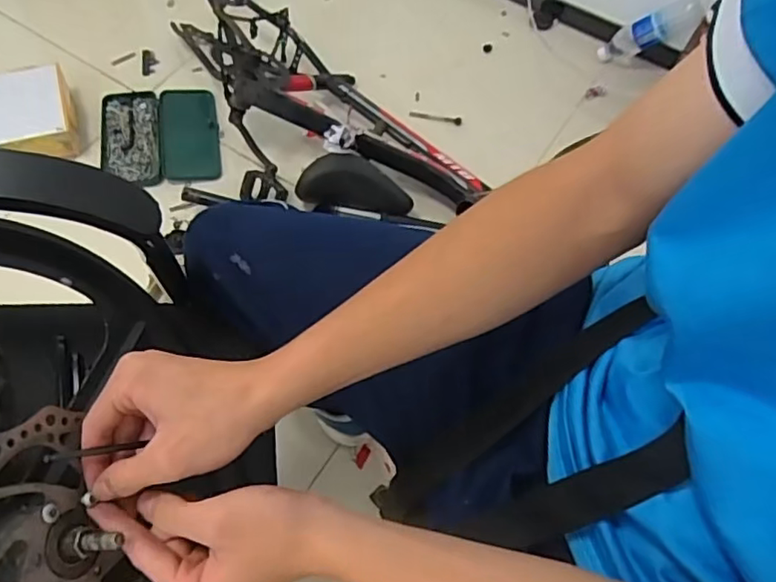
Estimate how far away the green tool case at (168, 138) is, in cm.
128.9
